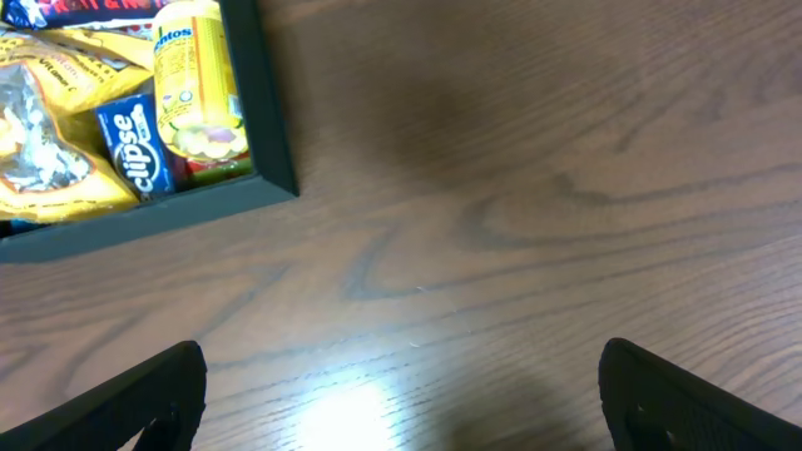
Question: Move the end effector until it points at the blue snack bar at <127, 117> — how far in each direction, sideways and vertical? Answer in centimeters.
Answer: left by 17.4; up by 2.6

Question: Compute the distance along the gripper's forward axis from the finger tips to the blue snack bar at <127, 117>. Answer in centimeters. Just the number.
Answer: 18.9

